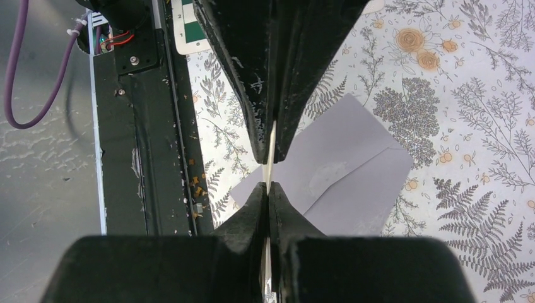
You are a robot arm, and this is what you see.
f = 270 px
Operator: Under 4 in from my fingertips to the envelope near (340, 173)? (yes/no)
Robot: No
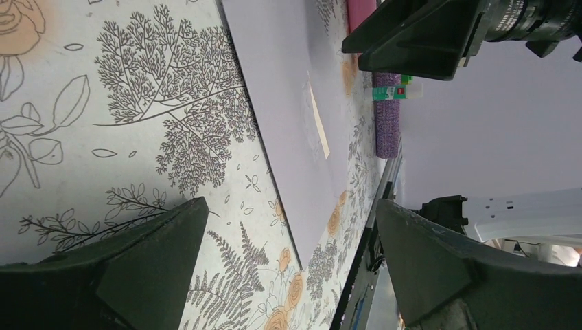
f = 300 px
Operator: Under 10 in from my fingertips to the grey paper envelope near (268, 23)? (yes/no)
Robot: Yes
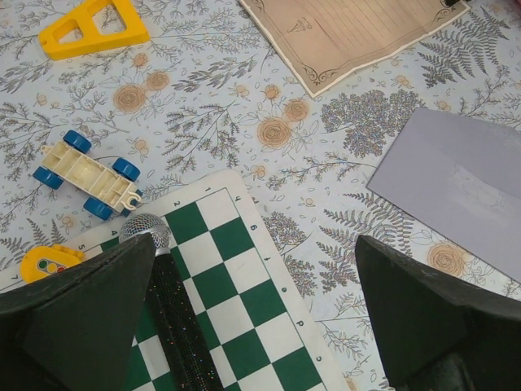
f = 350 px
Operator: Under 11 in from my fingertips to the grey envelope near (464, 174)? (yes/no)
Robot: No
